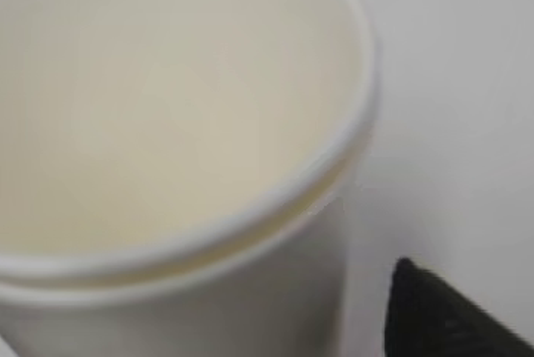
- Point to any cup.
- (x=157, y=208)
